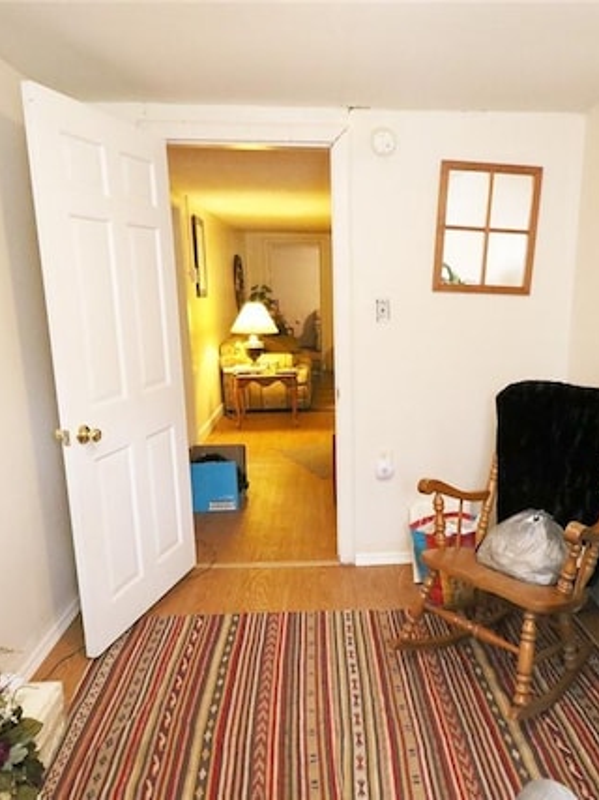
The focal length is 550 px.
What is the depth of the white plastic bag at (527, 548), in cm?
179.9
